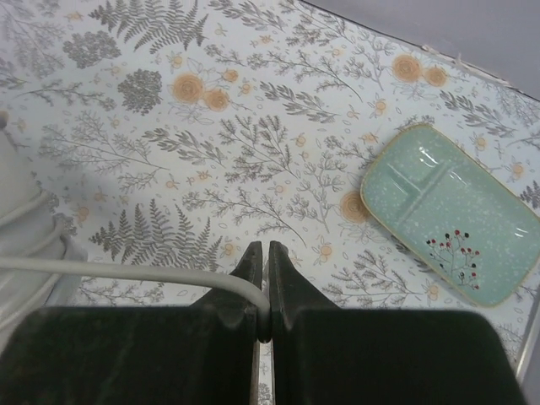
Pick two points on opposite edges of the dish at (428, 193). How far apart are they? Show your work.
Physical span ≈ 13.1 cm
Edge pixels: (418, 255), (488, 174)
Span in pixels = √((488 − 418)² + (255 − 174)²) = 107 px
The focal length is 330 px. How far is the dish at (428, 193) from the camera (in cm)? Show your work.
Depth = focal length × physical span / span in pixels = 330 × 13.1 / 107 = 40.4 cm
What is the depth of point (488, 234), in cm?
40.0
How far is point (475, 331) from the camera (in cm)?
3.2
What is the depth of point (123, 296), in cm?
38.7
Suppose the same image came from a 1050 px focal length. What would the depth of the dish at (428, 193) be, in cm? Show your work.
Depth = focal length × physical span / span in pixels = 1050 × 13.1 / 107 = 128.6 cm
